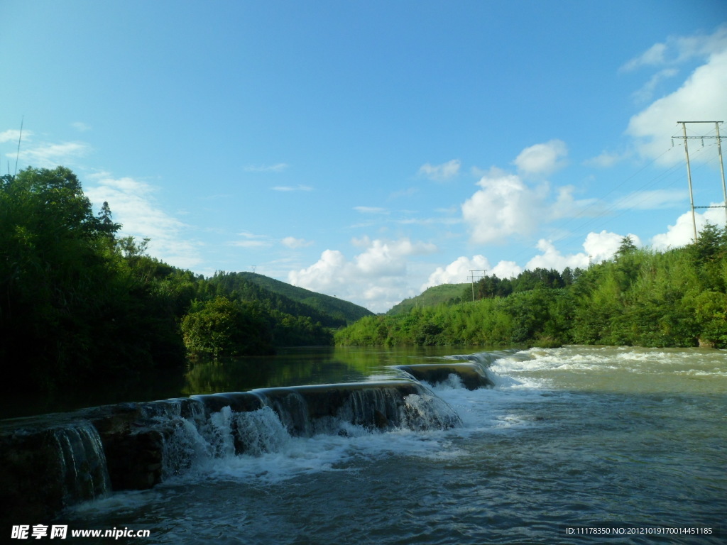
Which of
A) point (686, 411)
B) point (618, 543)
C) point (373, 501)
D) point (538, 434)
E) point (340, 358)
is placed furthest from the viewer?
point (340, 358)

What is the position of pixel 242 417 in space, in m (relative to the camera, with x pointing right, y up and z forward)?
(-2.48, -2.98, 9.33)

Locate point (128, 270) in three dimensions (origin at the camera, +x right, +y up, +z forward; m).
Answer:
(-12.63, 0.10, 24.41)

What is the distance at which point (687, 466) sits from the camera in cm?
727

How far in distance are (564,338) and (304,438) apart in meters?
44.5

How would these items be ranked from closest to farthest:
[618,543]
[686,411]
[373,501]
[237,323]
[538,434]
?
[618,543] < [373,501] < [538,434] < [686,411] < [237,323]

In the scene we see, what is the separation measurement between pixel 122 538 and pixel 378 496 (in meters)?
3.25

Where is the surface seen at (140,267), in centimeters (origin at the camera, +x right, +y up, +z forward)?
(-1917, 46, 3916)

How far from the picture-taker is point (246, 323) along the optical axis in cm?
4300

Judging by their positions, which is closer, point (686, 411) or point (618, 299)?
point (686, 411)

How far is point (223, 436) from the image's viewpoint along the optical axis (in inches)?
349

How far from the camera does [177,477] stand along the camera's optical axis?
762 cm

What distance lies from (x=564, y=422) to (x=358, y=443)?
16.5 feet

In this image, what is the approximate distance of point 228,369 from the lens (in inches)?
914

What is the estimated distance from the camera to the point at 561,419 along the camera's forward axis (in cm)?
1130

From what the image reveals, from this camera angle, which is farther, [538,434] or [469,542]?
[538,434]

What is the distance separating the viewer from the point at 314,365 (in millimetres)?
23391

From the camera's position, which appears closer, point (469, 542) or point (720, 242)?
point (469, 542)

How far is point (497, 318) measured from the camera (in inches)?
2277

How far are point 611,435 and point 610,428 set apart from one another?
717mm

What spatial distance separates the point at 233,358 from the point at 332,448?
27985mm

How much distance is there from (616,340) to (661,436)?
34.7 m

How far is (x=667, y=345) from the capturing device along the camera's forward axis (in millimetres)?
34844
